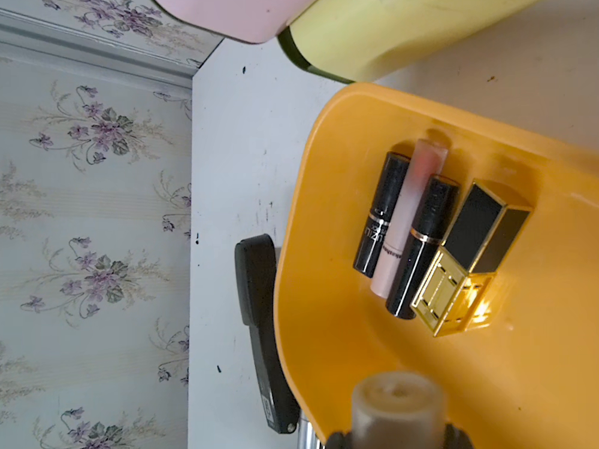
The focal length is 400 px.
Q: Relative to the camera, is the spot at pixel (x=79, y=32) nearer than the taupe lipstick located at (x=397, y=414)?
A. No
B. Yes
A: A.
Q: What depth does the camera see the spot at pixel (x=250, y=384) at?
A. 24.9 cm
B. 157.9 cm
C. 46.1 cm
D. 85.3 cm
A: C.
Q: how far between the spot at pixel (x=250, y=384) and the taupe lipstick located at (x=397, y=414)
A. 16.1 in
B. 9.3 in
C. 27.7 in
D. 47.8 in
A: A.
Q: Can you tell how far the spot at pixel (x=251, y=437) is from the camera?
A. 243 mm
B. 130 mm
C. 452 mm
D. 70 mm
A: C.
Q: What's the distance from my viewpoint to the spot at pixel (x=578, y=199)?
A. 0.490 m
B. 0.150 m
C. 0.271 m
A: B.
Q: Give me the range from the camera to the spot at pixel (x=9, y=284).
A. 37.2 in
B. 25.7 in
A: B.
